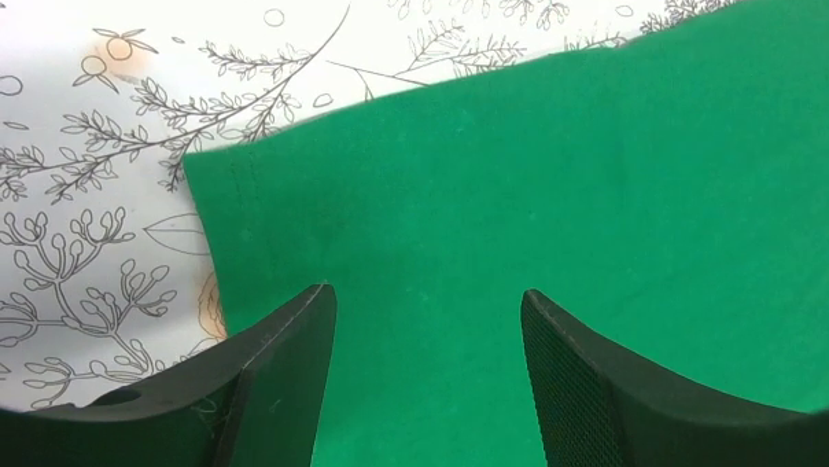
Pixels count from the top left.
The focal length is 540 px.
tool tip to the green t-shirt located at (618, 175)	12.8 cm
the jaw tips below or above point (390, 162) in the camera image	below
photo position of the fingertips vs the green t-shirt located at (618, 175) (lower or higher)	lower
